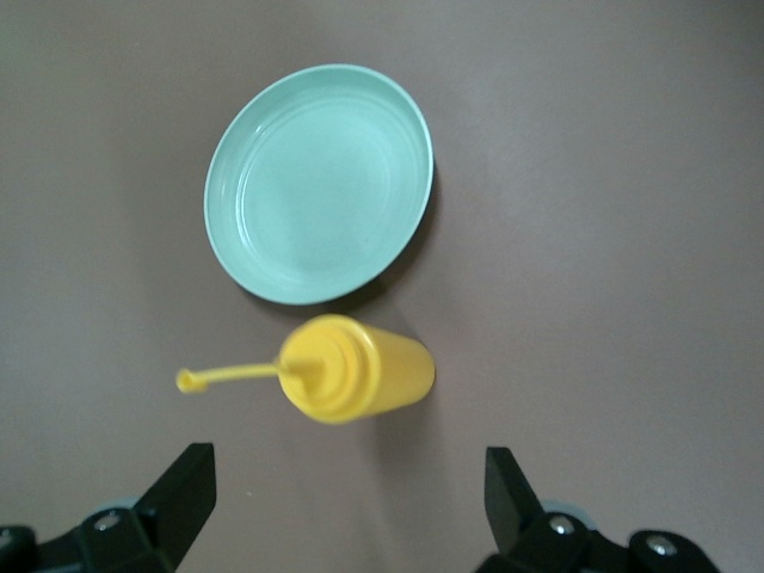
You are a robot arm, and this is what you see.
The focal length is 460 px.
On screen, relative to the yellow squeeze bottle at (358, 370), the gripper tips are lower.
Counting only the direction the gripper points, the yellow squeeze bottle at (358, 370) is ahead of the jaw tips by 36 millimeters.
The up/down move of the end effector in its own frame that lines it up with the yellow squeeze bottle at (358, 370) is 21 millimeters up.
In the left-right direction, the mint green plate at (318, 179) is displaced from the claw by 43 millimeters left.
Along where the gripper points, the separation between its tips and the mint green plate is 237 millimeters.
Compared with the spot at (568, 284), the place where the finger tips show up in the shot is lower.
